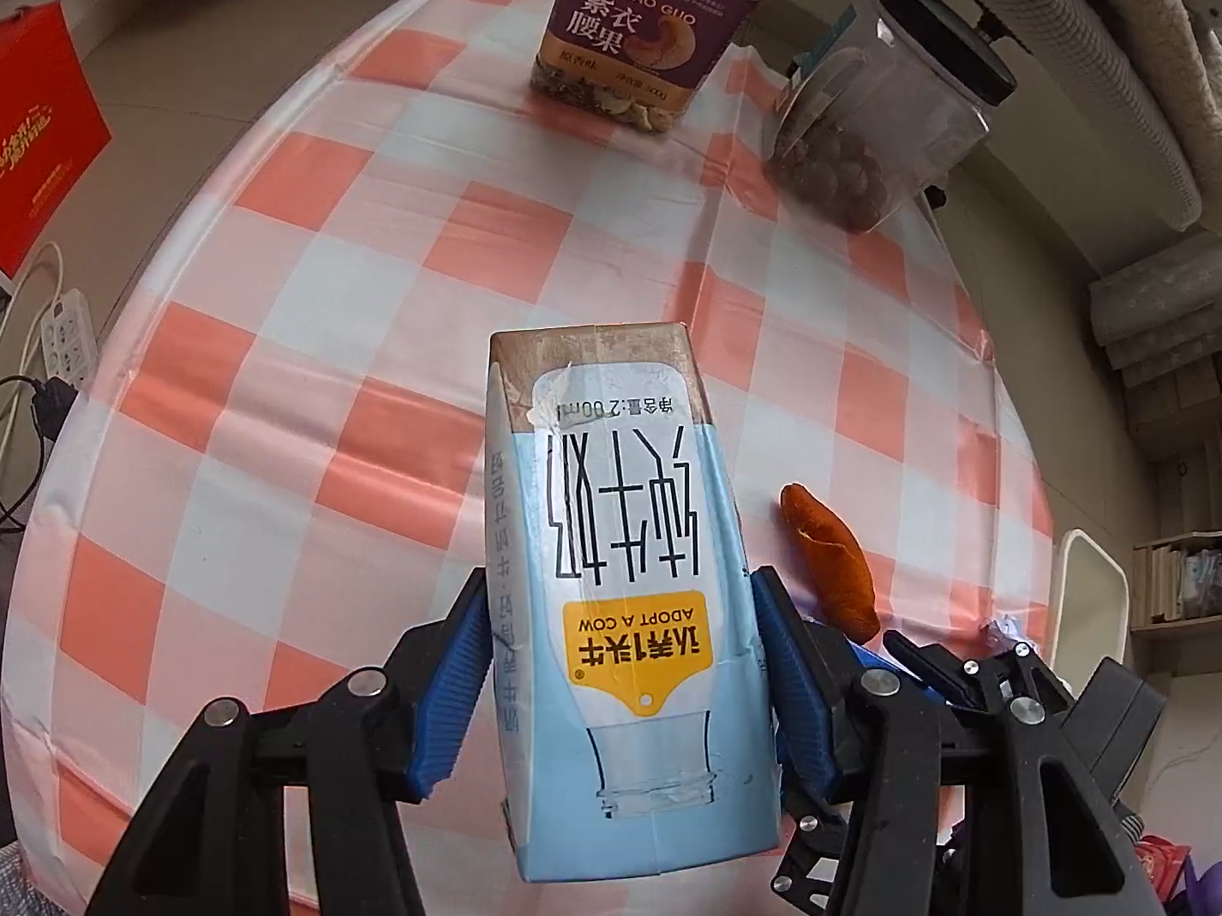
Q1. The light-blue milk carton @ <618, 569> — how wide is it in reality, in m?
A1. 0.050

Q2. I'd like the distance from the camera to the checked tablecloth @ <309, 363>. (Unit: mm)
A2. 188

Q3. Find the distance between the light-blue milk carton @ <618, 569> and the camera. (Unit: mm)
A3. 98

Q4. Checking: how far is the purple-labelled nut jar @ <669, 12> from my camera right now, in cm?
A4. 18.9

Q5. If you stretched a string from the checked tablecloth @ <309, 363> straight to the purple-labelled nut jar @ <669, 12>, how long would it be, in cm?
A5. 23.1

